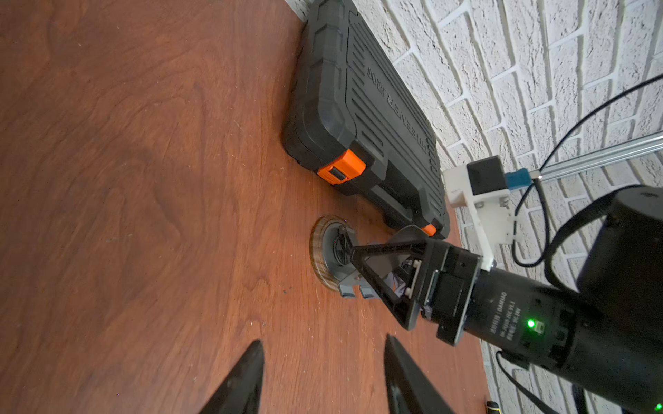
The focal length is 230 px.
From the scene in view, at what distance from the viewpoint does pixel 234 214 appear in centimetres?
22.0

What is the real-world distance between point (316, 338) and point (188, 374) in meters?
0.123

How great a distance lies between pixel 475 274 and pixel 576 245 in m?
0.724

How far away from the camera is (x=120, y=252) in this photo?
0.509 feet

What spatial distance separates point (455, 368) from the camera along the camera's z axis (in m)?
0.500

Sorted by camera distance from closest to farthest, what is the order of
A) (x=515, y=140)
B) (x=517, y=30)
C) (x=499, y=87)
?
(x=517, y=30), (x=499, y=87), (x=515, y=140)

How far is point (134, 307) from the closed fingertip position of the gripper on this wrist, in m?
0.139

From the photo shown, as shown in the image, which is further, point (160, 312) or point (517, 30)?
point (517, 30)

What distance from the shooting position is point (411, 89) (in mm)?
526

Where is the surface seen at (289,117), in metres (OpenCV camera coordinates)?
(-0.043, -0.104, 0.271)

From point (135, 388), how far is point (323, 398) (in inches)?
6.53

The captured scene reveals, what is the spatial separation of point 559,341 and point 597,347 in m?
0.018

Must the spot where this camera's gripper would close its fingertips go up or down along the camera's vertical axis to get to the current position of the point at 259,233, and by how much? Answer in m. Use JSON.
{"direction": "up", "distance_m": 0.031}

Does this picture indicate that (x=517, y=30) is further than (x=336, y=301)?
Yes

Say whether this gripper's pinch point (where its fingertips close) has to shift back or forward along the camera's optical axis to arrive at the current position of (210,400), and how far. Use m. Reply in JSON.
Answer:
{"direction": "back", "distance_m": 0.030}

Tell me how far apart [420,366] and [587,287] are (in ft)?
0.960

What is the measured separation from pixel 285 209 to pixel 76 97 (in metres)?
0.178

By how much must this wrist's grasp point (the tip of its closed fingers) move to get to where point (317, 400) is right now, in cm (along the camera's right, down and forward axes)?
(-0.9, 12.4, 13.7)

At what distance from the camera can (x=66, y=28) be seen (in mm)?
165

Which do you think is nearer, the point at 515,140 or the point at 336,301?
the point at 336,301

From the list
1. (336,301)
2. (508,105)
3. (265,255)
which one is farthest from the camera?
(508,105)

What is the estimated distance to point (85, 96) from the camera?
163 millimetres

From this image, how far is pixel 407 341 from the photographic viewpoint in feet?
1.232

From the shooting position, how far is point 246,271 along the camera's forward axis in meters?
0.214

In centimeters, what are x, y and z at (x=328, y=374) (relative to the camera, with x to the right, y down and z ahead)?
(0.3, 16.2, 25.0)

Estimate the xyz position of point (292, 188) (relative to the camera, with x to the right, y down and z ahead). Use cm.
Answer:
(-4.1, -2.8, 28.1)

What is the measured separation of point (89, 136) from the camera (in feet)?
0.522
